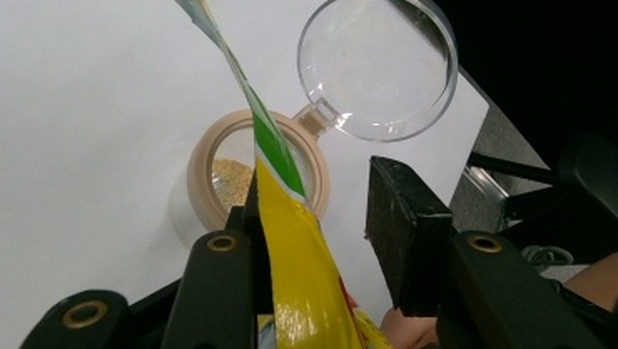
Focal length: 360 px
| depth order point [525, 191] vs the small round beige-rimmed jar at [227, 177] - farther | point [525, 191] |
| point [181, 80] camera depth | 11.2 inches |
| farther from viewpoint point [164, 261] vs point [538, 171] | point [538, 171] |
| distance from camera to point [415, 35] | 6.6 inches |
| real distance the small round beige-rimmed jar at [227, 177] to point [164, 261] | 3.0 inches |
